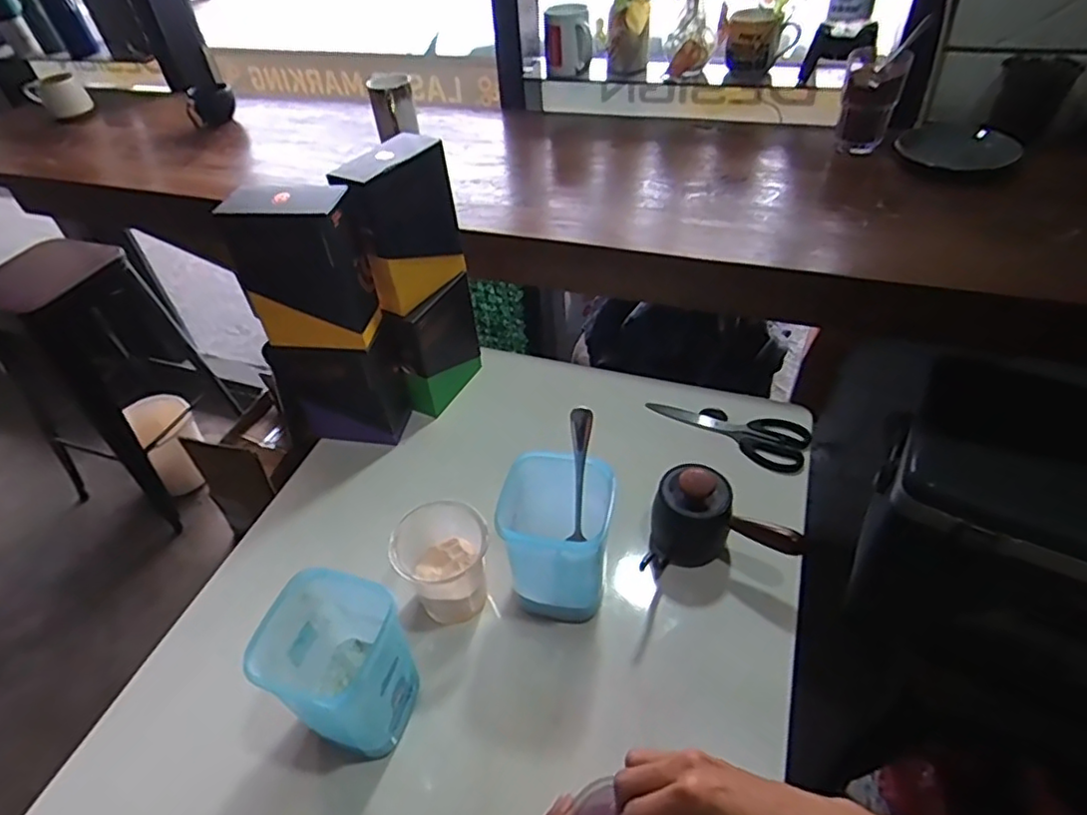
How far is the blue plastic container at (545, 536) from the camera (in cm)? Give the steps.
Endpoints: (554, 453), (555, 620)
True span ~ 15.9 cm
Span in pixels = sqrt((555 - 554)**2 + (620 - 453)**2) = 167 px
Focal length ~ 630 px
Depth = focal length * true span / span in pixels = 630 * 15.9 / 167 = 60.0 cm
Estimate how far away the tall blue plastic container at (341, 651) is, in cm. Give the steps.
Endpoints: (262, 617), (413, 709)
True span ~ 14.7 cm
Span in pixels = sqrt((413 - 262)**2 + (709 - 617)**2) = 177 px
Depth = focal length * true span / span in pixels = 630 * 14.7 / 177 = 52.3 cm
